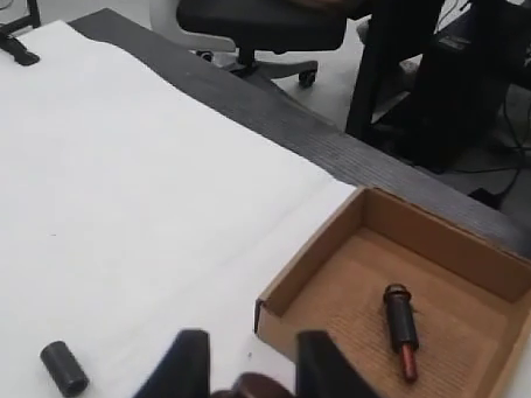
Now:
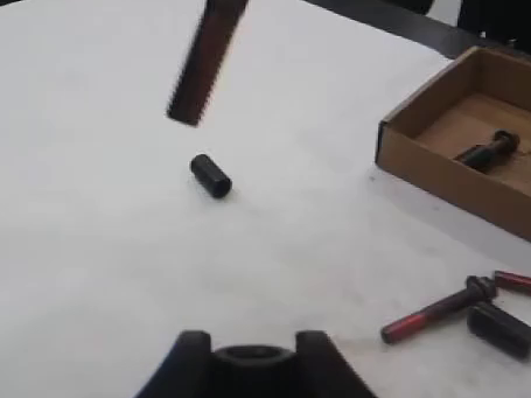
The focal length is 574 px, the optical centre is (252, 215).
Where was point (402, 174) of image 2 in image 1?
[281, 351]
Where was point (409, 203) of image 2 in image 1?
hidden
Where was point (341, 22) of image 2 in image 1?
[229, 128]
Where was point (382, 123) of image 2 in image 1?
[258, 301]
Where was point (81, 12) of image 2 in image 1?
out of view
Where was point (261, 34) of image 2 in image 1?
[142, 145]
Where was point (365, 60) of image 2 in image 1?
[252, 182]
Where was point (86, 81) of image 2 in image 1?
out of view
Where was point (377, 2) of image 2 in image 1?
[269, 101]
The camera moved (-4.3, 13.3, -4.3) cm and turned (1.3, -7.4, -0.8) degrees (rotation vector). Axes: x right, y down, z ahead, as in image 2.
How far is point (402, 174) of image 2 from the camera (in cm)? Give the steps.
Match in image 1: (281, 351)
Lens distortion: small
Without the rotation = (281, 351) rotated by (-1.3, 7.4, 0.8) degrees = (355, 368)
Disparity in y = 368 - 174 = 194 px
Pixels from centre = 368 - 215 = 153 px
Depth = (focal length * move down - pixels from centre * move ahead) / disparity = (574 * 13.3 - 153 * (-4.3)) / 194 = (7634.2 - (-657.9)) / 194 = 8292.1 / 194 = 42.7 cm
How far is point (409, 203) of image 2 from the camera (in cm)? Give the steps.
Match in image 1: hidden, so can't triangulate
Depth by eye: about 41.4 cm
